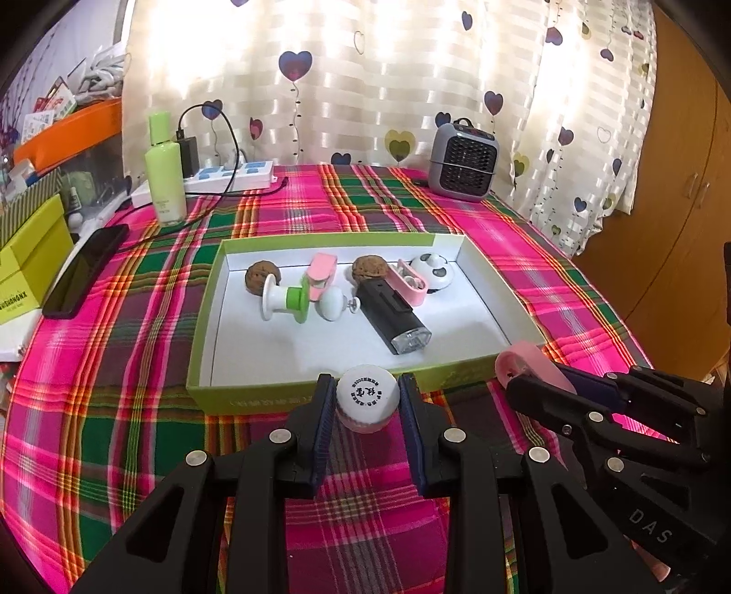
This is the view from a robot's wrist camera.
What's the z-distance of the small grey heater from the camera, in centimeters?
39.9 cm
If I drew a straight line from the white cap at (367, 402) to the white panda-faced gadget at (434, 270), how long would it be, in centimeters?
16.9 cm
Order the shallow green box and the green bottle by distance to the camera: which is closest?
the shallow green box
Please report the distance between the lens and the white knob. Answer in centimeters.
20.3 cm
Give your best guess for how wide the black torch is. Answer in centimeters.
3.1 cm
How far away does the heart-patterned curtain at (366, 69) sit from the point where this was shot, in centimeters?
40.0 cm
